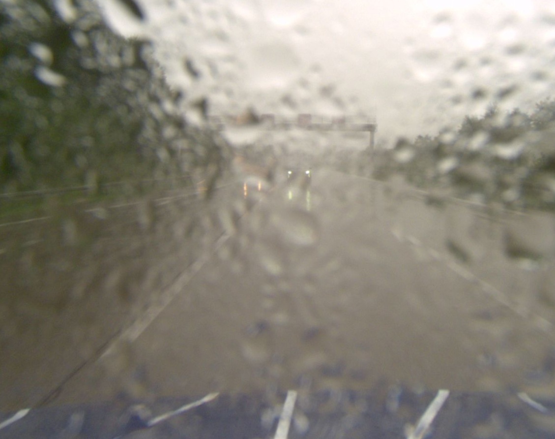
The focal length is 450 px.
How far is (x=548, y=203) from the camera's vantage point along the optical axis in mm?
12486

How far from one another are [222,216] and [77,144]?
2324cm

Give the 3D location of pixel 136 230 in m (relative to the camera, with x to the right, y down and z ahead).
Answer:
(-3.65, 0.22, 11.90)

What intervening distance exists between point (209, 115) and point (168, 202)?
110ft

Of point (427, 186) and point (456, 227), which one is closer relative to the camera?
point (456, 227)

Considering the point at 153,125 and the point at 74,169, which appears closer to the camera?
the point at 74,169

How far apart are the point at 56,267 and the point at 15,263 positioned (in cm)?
112

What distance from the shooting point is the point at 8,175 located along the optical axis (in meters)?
22.6

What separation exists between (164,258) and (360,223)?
19.2ft

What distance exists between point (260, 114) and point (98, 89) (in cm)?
2425

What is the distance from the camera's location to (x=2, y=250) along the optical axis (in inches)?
383

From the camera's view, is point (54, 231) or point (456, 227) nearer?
point (456, 227)

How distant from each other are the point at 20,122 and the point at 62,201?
4879 mm

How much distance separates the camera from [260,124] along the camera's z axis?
51.7 m

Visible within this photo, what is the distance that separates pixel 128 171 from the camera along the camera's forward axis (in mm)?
38358

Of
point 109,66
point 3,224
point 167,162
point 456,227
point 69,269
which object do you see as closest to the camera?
point 69,269

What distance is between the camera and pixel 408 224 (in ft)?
38.9

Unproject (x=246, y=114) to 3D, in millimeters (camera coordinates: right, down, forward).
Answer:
(-3552, -12384, 51541)

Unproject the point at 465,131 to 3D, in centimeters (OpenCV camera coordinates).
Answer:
(3342, -1570, 7675)

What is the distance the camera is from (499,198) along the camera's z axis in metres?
15.5

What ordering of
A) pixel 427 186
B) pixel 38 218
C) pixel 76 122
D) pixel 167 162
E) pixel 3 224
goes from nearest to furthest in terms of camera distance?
pixel 3 224
pixel 38 218
pixel 427 186
pixel 76 122
pixel 167 162

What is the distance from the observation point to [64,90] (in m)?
50.7

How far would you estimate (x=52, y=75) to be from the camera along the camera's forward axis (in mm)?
51764
